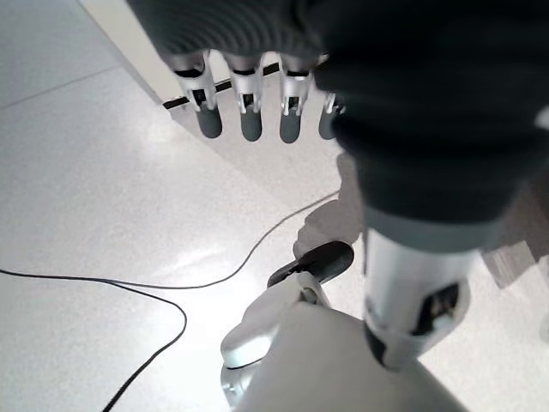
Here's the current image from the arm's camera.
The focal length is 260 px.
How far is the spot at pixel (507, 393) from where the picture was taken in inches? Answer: 19.1
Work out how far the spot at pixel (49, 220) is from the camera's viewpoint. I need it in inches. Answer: 25.4
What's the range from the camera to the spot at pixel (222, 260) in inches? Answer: 23.3
